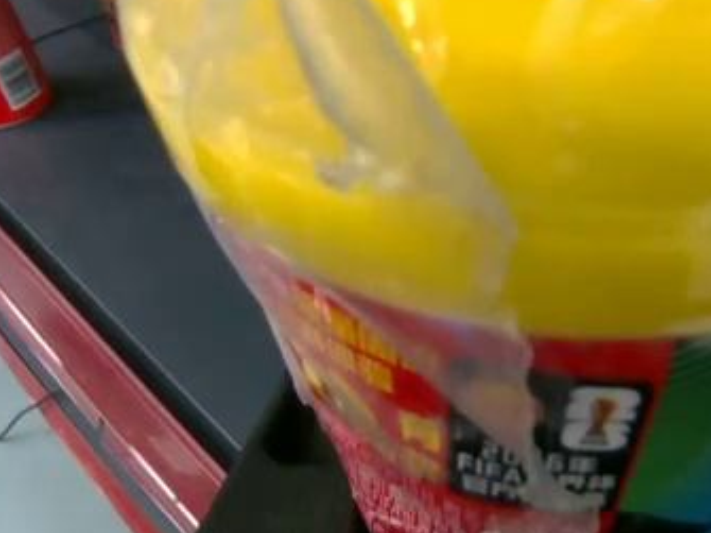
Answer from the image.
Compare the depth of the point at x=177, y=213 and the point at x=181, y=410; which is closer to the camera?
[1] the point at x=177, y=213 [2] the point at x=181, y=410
2
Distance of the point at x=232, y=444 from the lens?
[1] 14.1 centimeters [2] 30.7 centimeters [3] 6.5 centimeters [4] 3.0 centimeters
2
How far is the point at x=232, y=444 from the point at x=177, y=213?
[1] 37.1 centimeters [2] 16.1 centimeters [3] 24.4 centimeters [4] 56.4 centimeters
2
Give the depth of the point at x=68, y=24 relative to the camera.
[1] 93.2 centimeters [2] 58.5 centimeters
2
